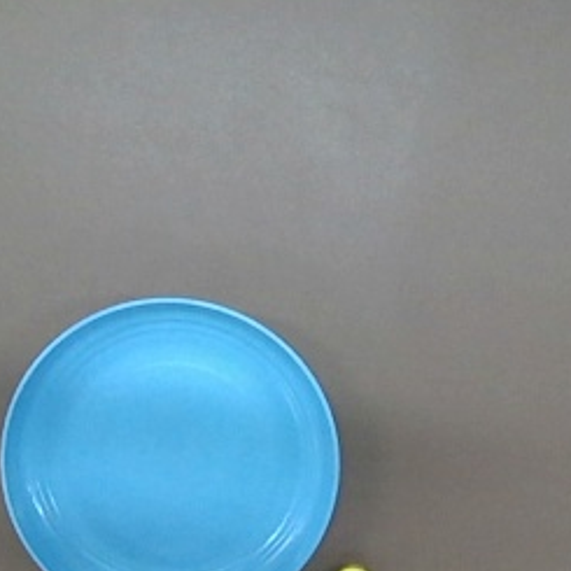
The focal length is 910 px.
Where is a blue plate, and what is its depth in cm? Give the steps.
Location: (171, 448)
Opposite edges: (1, 462), (339, 462)
Size in pixels = 339 - 1 = 338 px
Physical size ≈ 19.7 cm
Depth = focal length · physical size / size in pixels = 910 · 19.7 / 338 = 53.0 cm
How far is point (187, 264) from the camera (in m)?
0.535
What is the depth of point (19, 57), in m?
0.514
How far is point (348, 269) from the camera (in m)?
0.537
